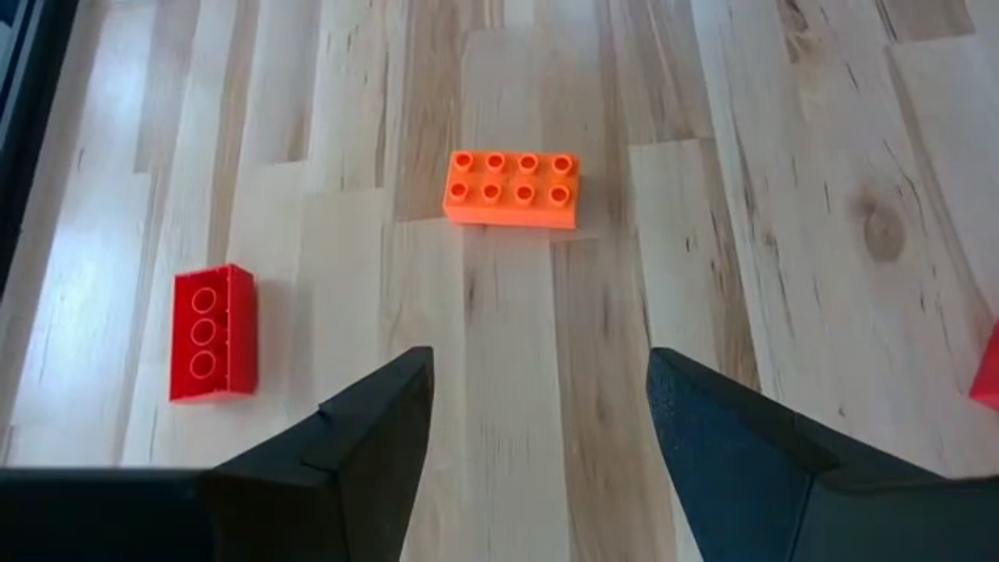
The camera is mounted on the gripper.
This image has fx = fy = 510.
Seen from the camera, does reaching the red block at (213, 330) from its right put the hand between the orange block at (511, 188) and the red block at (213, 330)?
Yes.
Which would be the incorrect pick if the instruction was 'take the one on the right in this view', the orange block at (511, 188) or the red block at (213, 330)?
The red block.
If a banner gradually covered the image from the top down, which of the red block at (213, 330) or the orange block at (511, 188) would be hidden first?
The orange block.
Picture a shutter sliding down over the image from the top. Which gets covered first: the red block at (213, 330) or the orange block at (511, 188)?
The orange block.
